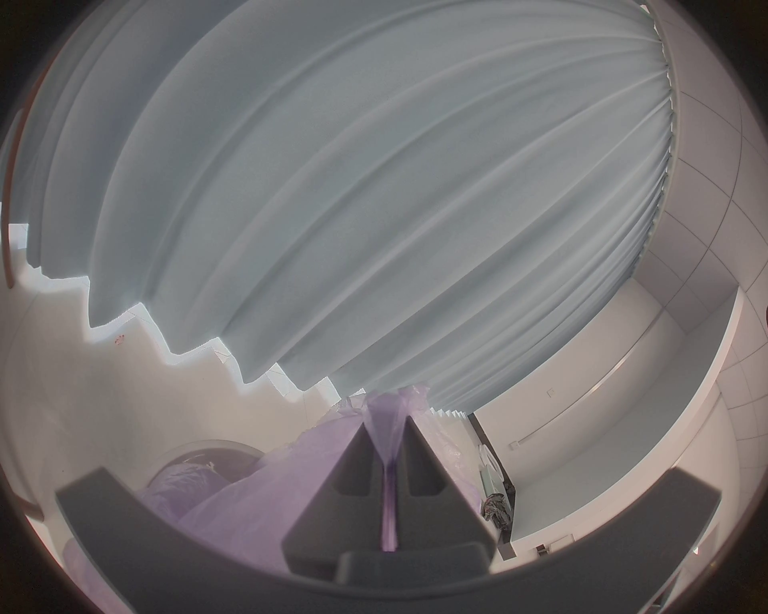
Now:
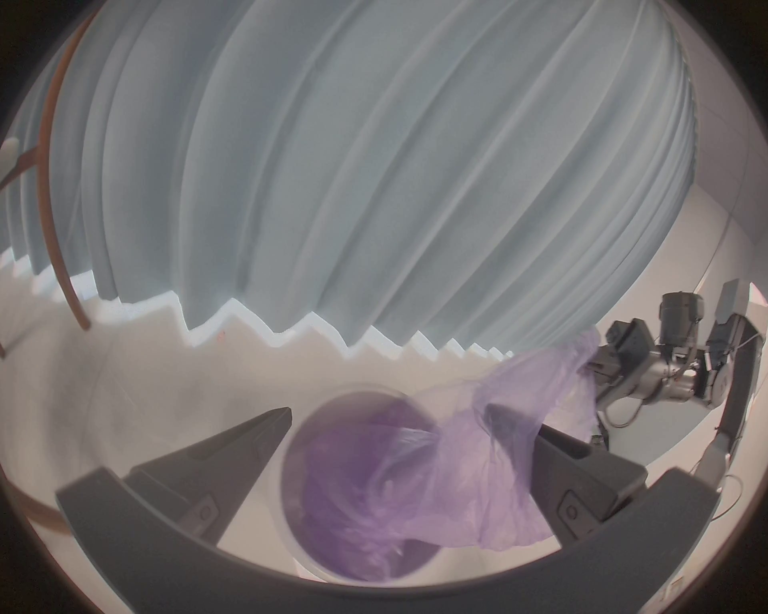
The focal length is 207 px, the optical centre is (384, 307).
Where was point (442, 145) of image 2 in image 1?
[377, 211]
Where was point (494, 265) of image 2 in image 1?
[409, 330]
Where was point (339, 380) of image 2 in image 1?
[228, 415]
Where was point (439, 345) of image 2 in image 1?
[344, 395]
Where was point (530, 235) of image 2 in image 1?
[450, 310]
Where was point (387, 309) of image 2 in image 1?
[293, 352]
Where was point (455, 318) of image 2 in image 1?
[363, 372]
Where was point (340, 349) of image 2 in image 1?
[236, 383]
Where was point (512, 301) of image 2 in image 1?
[424, 364]
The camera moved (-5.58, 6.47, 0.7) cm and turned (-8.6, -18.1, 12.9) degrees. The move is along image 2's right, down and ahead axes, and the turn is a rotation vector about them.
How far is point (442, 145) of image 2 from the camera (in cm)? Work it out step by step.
In image 1: (377, 211)
Lens distortion: too large to triangulate
Estimated depth ~ 30.5 cm
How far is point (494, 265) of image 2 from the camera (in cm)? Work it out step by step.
In image 1: (409, 330)
Lens distortion: too large to triangulate
Estimated depth ~ 56.8 cm
